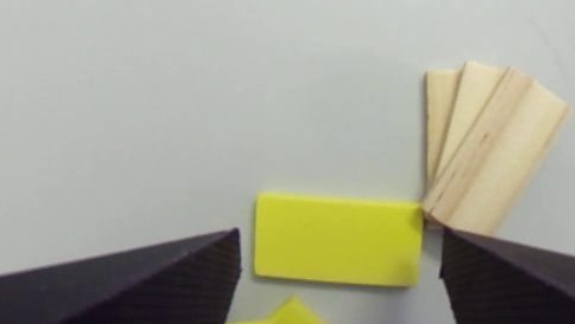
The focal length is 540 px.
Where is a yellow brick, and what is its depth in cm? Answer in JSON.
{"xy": [337, 240], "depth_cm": 13.2}
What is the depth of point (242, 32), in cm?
13.8
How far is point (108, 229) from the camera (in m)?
0.140
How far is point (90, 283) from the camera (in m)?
0.074
